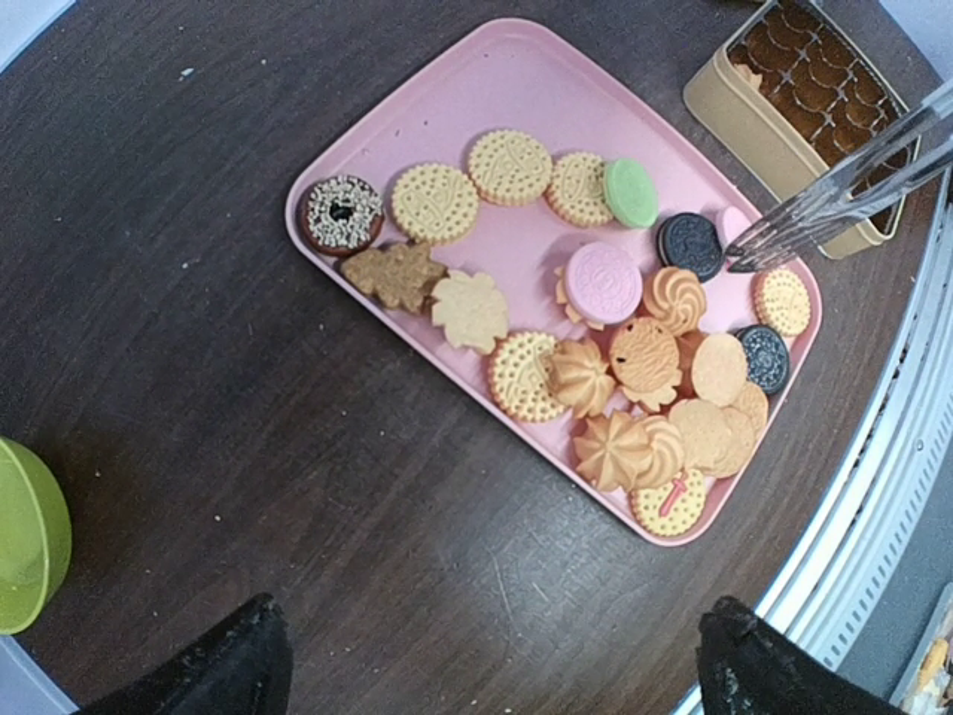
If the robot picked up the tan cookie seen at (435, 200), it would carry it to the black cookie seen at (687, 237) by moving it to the right in the frame.
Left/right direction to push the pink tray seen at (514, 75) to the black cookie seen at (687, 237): right.
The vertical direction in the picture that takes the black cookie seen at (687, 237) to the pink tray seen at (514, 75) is up.
